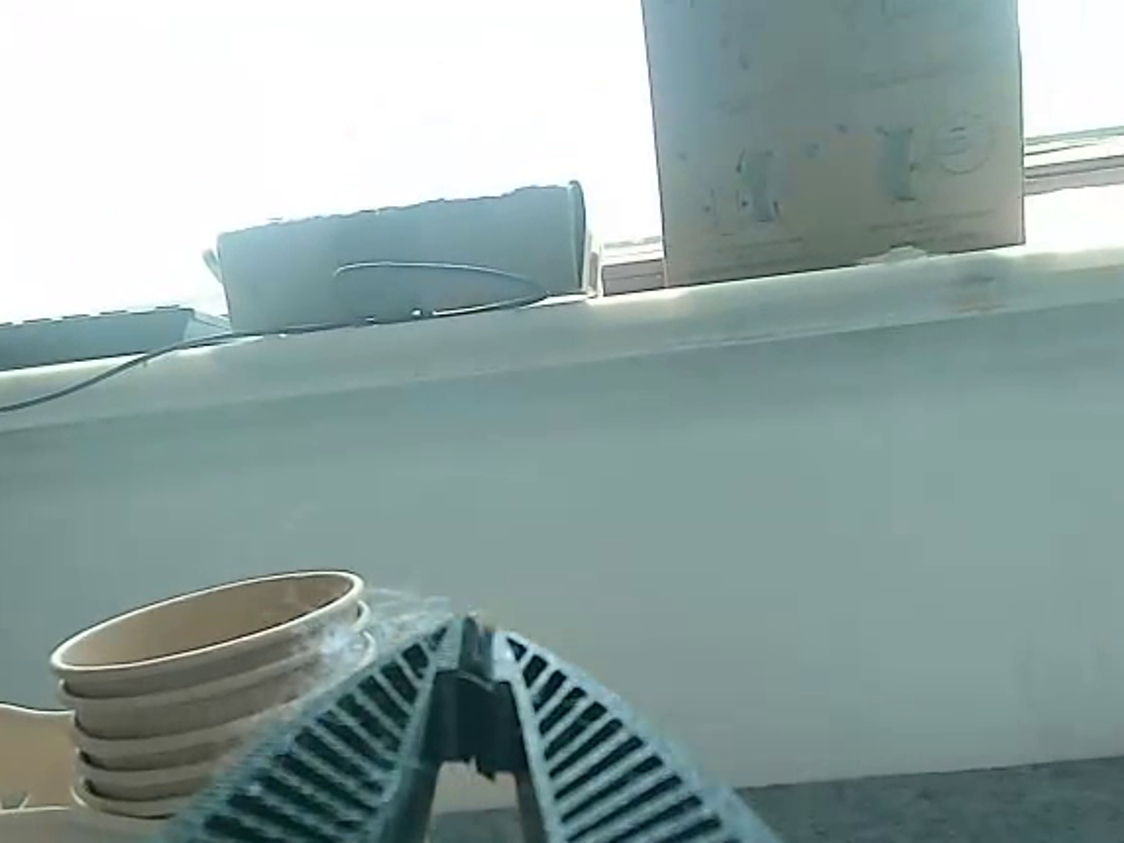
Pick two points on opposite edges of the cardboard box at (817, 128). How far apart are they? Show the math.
Real size ≈ 18.0 cm
Edge pixels: (656, 143), (1021, 111)
Apparent size = √((1021 − 656)² + (143 − 111)²) = 366 px
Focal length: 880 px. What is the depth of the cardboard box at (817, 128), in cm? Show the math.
Depth = focal length × real size / apparent size = 880 × 18.0 / 366 = 43.3 cm
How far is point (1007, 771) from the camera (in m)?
0.46
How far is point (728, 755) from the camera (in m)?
0.48
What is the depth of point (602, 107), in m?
0.81
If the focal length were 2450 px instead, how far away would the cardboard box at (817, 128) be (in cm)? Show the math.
Depth = focal length × real size / apparent size = 2450 × 18.0 / 366 = 120.5 cm
